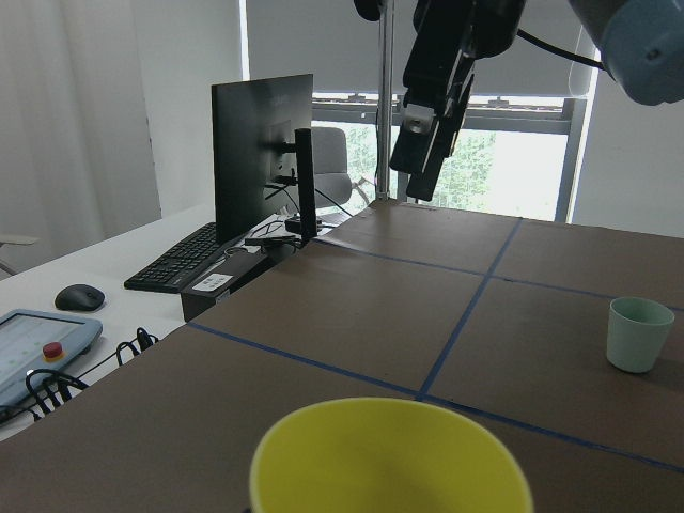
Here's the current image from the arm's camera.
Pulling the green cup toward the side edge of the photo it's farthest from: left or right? left
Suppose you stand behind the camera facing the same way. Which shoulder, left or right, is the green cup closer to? right
